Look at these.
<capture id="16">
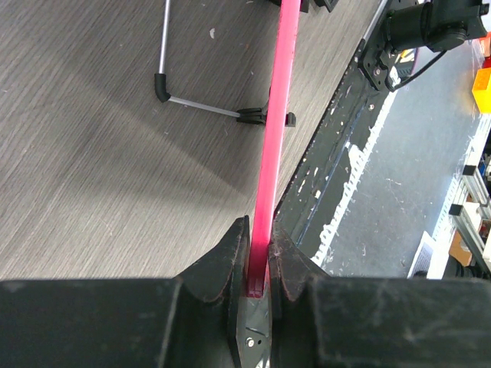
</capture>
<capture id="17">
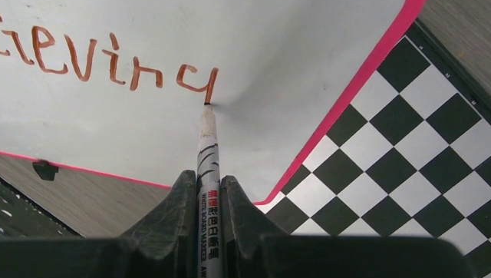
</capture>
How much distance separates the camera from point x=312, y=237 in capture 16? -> approximately 18.8 in
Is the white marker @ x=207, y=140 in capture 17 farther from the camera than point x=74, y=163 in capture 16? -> no
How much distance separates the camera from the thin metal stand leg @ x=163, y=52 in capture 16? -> approximately 12.4 in
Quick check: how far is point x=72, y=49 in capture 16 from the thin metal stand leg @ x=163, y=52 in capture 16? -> approximately 3.1 in
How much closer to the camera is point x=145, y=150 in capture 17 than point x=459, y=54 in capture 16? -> 18.4 in
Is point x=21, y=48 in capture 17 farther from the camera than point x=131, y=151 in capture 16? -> no
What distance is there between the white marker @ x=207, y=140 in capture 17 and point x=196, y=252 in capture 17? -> approximately 2.4 in
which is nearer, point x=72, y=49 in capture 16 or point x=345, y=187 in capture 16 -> point x=72, y=49 in capture 16
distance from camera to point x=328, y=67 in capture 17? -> approximately 5.6 in
